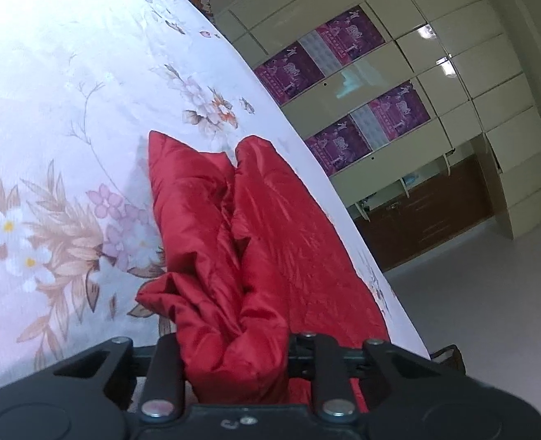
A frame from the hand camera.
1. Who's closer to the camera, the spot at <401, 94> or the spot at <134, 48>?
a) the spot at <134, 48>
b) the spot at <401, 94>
a
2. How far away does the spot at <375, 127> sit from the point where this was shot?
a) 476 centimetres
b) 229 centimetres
b
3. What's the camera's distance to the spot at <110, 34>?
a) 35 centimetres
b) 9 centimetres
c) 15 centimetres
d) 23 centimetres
d
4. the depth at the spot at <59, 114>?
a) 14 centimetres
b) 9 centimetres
a
